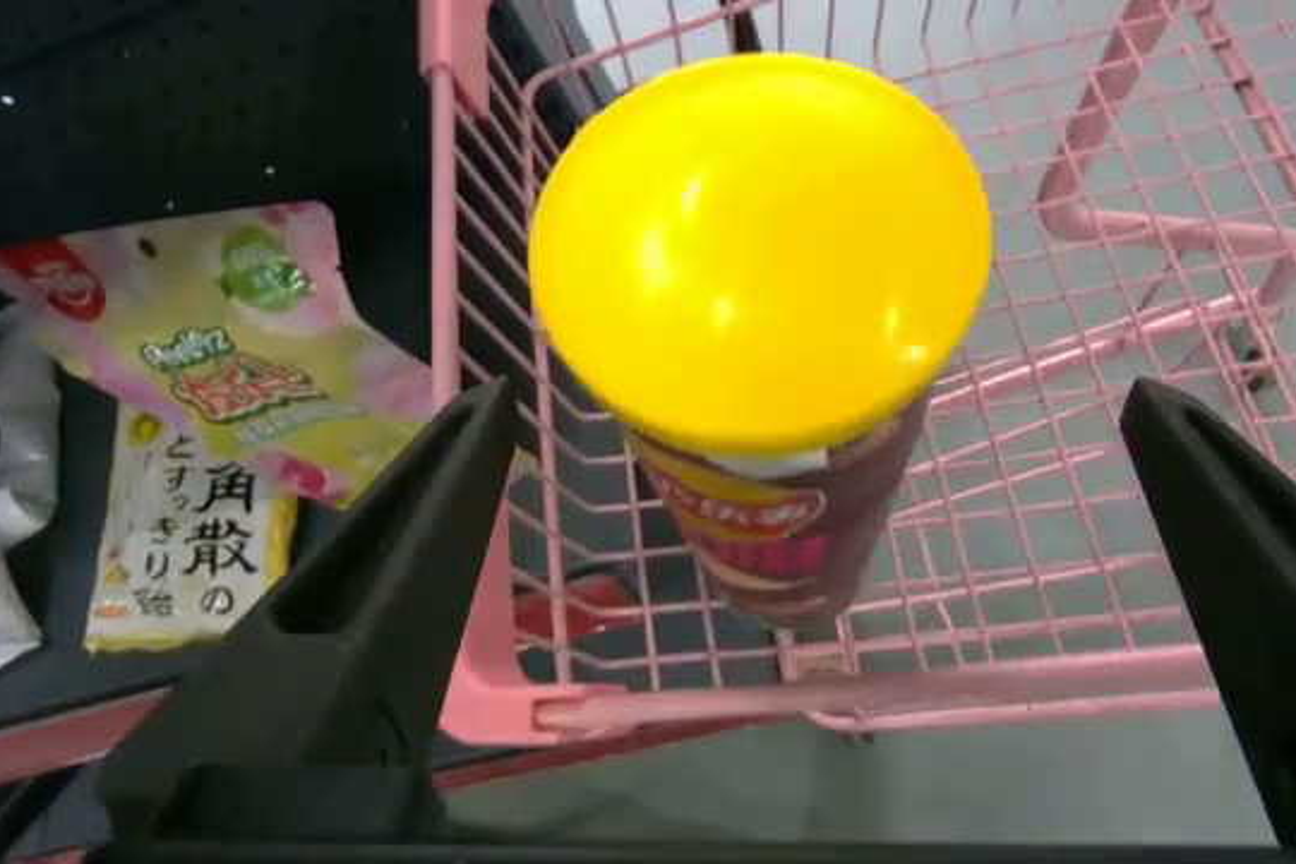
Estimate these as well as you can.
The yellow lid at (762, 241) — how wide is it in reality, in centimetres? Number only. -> 6.7
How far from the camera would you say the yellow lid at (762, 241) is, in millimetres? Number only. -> 112
